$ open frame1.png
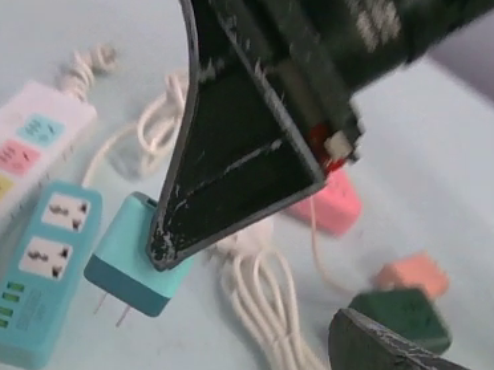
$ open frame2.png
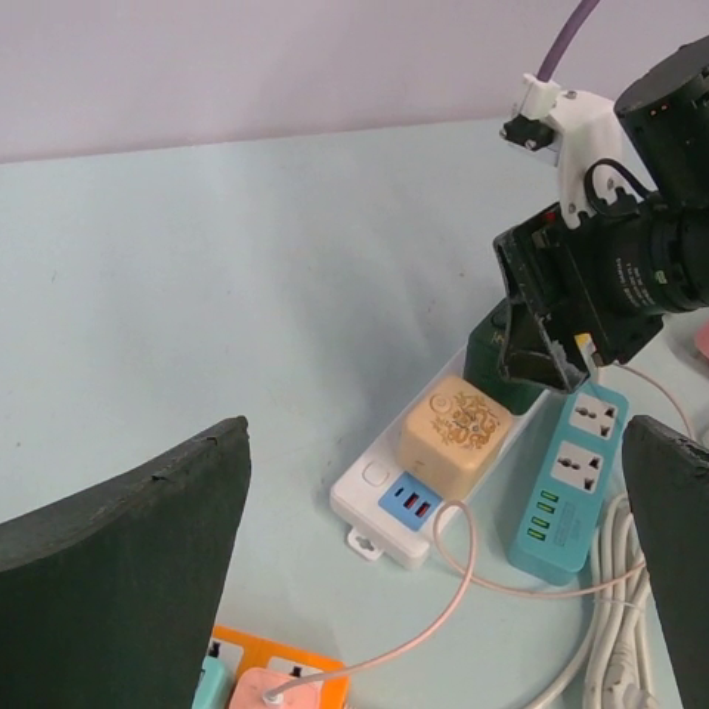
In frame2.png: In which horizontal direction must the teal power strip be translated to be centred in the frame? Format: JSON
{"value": "left"}
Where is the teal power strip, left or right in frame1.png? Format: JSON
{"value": "left"}
